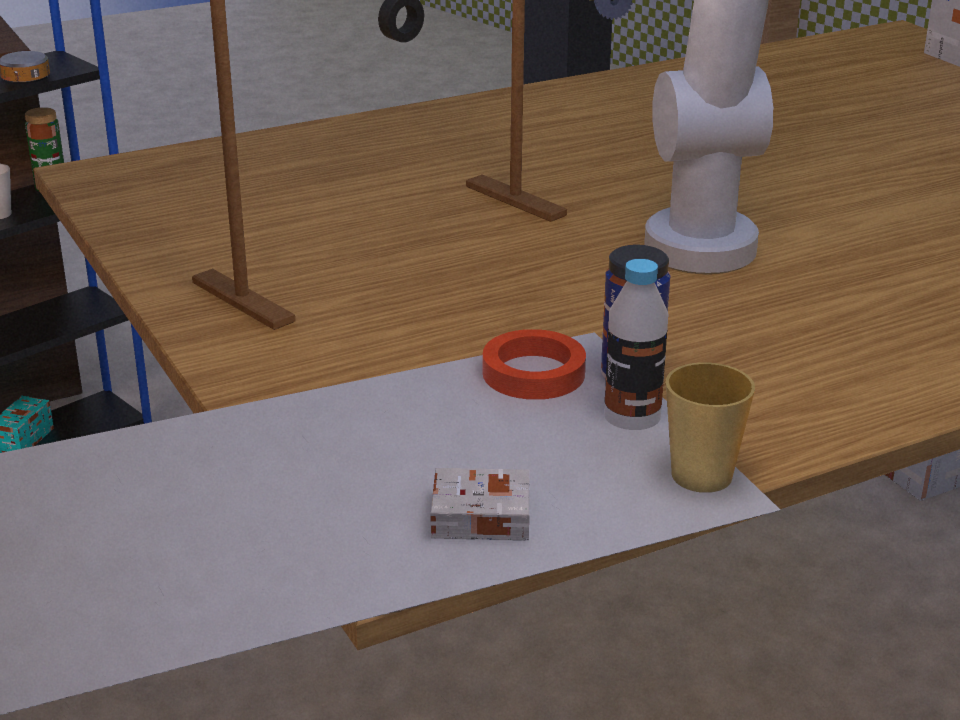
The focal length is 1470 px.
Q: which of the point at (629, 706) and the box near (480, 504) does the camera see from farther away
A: The point at (629, 706)
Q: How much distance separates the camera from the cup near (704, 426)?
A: 1.30 m
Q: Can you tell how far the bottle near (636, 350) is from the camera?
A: 1.39 m
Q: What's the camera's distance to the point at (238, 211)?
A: 1.62 m
